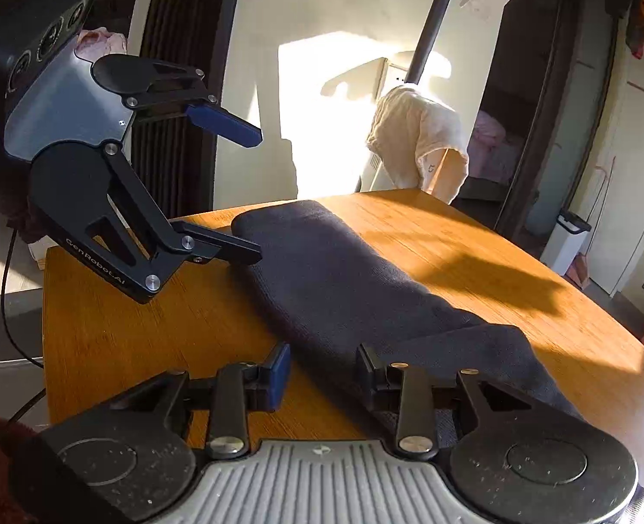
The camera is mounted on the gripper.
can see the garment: YES
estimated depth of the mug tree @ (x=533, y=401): Not in the image
